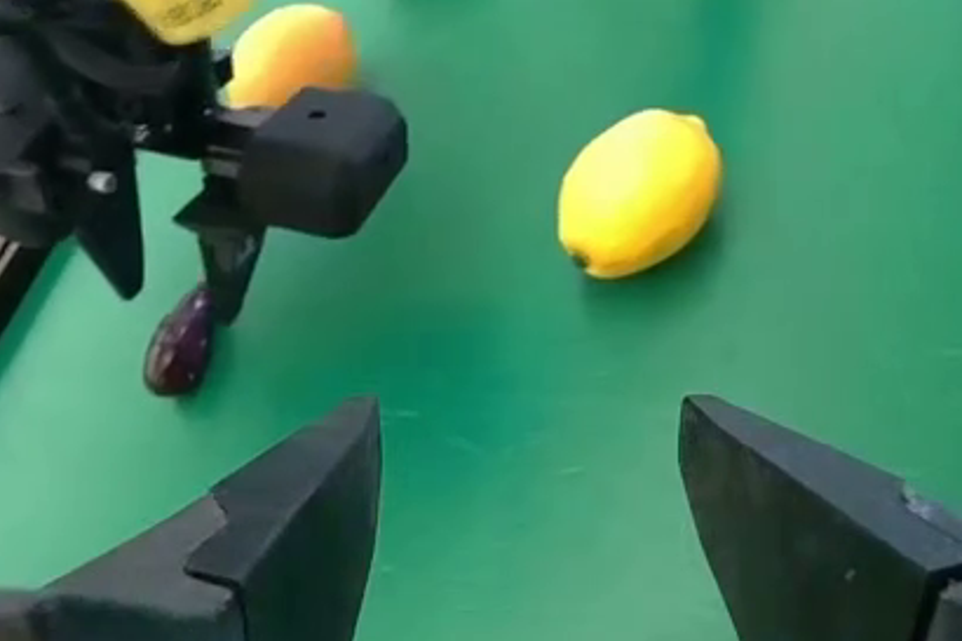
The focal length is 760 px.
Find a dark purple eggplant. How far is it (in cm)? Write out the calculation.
Location: (181, 348)
Opposite edges: (157, 330), (212, 352)
Size in the image = sqrt((212 - 157)^2 + (352 - 330)^2) = 59 px
Actual size: about 2.4 cm
Distance from the camera = focal length * actual size / size in the image = 760 * 2.4 / 59 = 30.9 cm
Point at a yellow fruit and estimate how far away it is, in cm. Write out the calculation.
Location: (639, 186)
Opposite edges: (564, 243), (712, 144)
Size in the image = sqrt((712 - 564)^2 + (243 - 144)^2) = 178 px
Actual size: about 6.3 cm
Distance from the camera = focal length * actual size / size in the image = 760 * 6.3 / 178 = 26.9 cm
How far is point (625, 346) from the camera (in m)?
0.277
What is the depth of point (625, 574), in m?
0.234
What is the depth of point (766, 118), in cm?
31.2
